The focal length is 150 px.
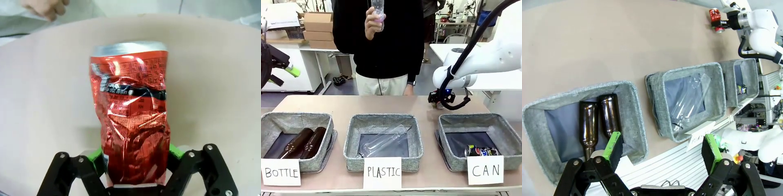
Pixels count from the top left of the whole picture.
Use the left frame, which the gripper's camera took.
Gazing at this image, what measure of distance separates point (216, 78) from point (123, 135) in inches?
4.31

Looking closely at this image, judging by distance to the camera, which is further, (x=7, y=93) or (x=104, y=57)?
(x=7, y=93)

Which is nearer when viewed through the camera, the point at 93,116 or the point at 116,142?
the point at 116,142

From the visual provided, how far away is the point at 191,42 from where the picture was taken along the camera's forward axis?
126mm

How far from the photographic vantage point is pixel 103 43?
13.0 centimetres

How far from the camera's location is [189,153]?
0.336 feet

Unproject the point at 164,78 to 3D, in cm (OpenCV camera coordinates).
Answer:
(2.3, -1.5, 9.9)

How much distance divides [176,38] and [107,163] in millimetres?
123

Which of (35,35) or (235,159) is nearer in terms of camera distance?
(35,35)

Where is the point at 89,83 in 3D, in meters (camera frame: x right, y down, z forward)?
(-0.040, -0.017, 0.140)

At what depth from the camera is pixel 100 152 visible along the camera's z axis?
0.383 ft

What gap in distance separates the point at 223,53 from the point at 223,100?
5.0 cm

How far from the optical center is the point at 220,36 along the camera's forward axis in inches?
4.80

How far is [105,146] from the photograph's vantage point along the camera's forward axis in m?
0.10

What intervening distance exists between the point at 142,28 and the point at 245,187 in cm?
29.2

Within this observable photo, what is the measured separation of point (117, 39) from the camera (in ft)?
0.42

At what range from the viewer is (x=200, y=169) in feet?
0.32
